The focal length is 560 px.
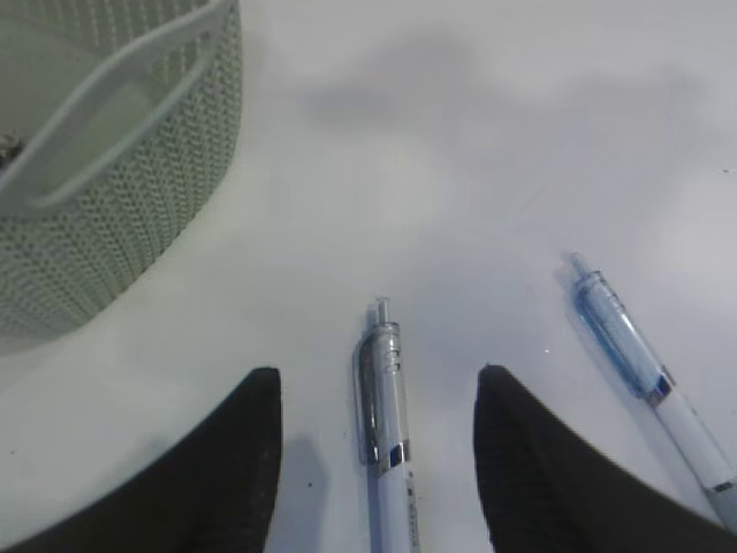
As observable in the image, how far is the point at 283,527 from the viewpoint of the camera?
0.181 m

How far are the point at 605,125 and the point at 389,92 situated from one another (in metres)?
0.106

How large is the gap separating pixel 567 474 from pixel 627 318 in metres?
0.155

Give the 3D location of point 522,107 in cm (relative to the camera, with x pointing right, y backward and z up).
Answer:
(7.5, -27.9, 7.3)

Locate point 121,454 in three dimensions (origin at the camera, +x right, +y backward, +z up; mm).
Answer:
(-82, -189, -65)

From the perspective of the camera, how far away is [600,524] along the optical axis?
0.066m

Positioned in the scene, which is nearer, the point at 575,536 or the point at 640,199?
the point at 575,536

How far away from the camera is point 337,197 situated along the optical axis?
24.6 centimetres

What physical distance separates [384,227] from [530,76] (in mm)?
121

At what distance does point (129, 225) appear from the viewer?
182 millimetres

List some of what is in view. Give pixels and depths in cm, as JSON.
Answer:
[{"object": "silver-and-white clicker pen", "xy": [385, 437], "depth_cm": 18.9}]

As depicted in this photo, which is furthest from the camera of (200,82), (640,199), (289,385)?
(640,199)

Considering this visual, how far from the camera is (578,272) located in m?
0.234

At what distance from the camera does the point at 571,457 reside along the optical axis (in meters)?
0.083

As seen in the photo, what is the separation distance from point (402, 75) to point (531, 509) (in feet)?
0.783

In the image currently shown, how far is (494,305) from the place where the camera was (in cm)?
22.5

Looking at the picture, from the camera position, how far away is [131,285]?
21.9cm

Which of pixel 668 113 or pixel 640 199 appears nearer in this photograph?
pixel 640 199
